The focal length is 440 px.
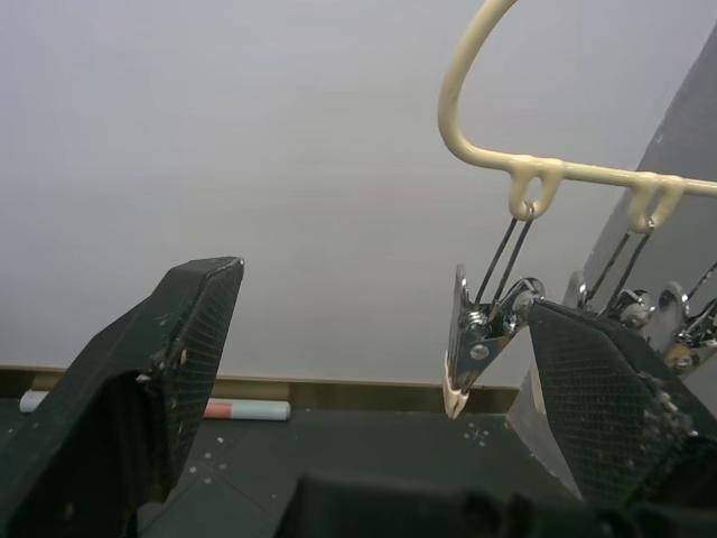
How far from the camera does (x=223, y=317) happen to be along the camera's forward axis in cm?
8.7

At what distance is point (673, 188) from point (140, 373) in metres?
0.273

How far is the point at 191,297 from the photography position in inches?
2.84

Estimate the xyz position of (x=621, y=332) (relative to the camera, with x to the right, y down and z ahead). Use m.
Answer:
(0.048, 0.012, 0.080)

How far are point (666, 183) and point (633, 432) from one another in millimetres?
221

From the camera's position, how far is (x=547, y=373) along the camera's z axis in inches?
3.84

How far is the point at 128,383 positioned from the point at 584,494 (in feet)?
0.264

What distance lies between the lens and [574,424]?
0.083 m

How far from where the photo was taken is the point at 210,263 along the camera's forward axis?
9.1cm

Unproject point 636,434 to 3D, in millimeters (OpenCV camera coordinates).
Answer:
(43, 26, 68)

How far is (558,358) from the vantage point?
93 millimetres

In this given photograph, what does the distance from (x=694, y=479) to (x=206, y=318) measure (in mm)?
78

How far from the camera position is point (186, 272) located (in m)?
0.082

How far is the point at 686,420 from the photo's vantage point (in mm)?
62

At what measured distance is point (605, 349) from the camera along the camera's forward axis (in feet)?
0.253

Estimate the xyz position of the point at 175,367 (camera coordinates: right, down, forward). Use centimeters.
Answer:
(-2.7, 1.5, 6.5)
